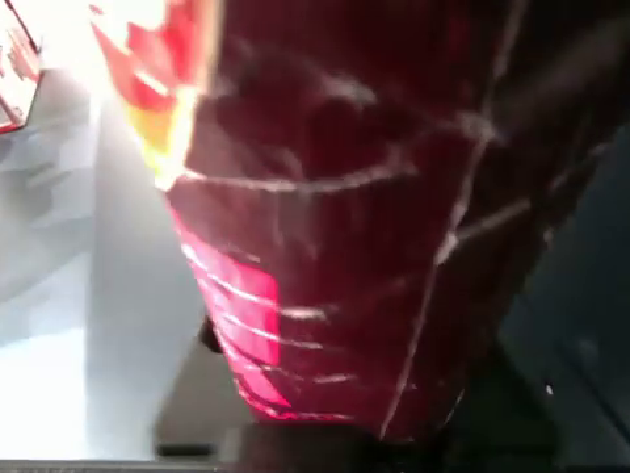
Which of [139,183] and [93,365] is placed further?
[139,183]

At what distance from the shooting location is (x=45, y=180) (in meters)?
0.285

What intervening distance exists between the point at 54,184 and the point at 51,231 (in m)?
0.043

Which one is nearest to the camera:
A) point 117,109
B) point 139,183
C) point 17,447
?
point 17,447

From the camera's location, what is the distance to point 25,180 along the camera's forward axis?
0.936ft

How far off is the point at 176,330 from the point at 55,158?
0.178 metres

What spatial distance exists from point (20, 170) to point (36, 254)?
0.084 meters

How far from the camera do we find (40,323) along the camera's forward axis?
0.216 meters

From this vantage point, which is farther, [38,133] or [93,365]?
[38,133]

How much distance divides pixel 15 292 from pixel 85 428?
0.096 meters

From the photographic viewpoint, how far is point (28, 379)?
19.7cm

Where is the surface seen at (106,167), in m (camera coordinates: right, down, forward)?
(-0.143, -0.047, 0.289)

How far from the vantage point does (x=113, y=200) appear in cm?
27.2

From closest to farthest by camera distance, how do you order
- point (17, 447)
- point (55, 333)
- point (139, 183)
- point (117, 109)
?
point (17, 447) < point (55, 333) < point (139, 183) < point (117, 109)

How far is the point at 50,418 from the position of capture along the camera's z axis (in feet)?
0.605

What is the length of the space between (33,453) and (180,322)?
0.262 feet

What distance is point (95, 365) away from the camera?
0.657 ft

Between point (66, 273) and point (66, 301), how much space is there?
2.0 centimetres

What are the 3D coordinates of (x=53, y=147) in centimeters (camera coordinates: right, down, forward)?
(-19.2, -6.5, 30.5)

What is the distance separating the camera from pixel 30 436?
18.0 cm

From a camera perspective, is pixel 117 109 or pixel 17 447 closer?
pixel 17 447

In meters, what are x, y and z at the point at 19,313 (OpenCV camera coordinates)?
(-0.156, 0.041, 0.219)

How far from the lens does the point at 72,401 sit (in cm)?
18.9
